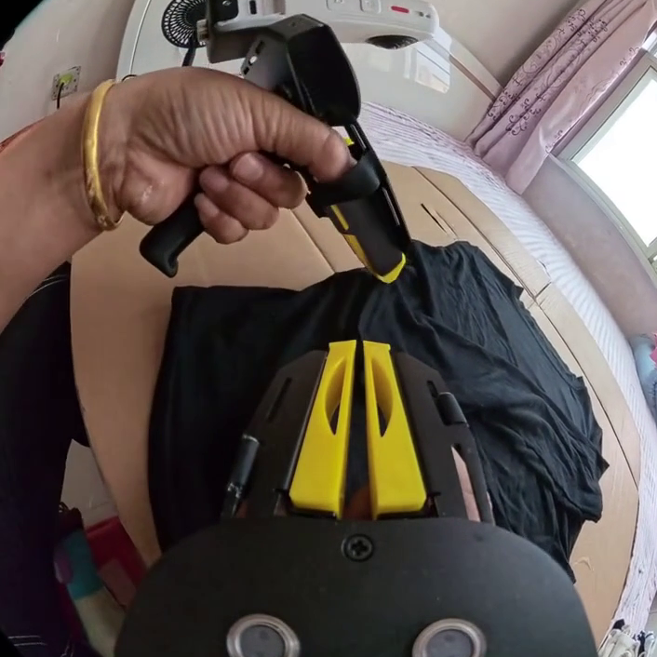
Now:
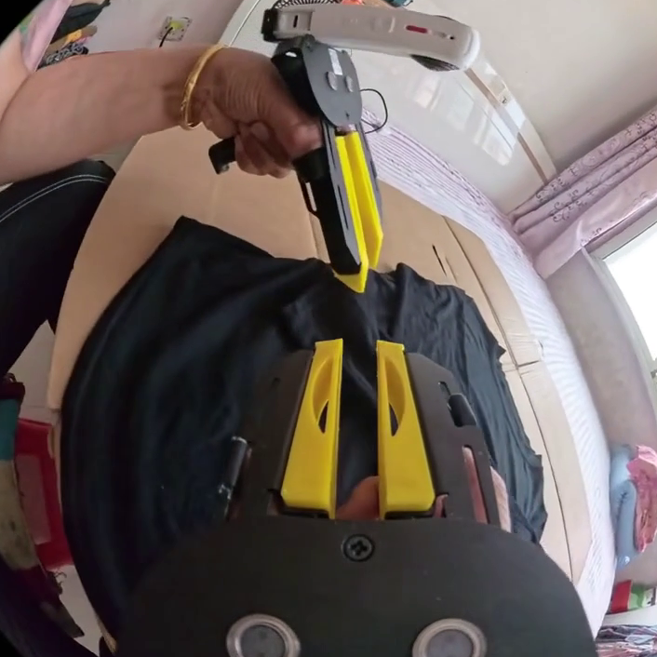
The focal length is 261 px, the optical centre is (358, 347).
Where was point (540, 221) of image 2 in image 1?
[499, 138]
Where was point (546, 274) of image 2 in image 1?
[521, 189]
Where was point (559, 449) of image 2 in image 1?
[592, 363]
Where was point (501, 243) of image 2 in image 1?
[471, 173]
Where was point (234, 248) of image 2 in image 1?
[250, 299]
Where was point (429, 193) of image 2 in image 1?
[389, 147]
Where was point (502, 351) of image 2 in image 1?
[519, 289]
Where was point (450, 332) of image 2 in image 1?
[475, 292]
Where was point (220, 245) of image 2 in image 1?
[234, 302]
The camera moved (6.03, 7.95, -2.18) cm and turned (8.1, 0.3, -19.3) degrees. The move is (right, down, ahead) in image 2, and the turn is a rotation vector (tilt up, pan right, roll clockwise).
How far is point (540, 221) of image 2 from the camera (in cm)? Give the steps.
Match in image 1: (499, 138)
Lens distortion: too large to triangulate
Depth ≈ 200.2 cm
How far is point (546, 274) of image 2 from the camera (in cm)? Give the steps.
Match in image 1: (521, 189)
Lens distortion: too large to triangulate
Depth ≈ 205.6 cm
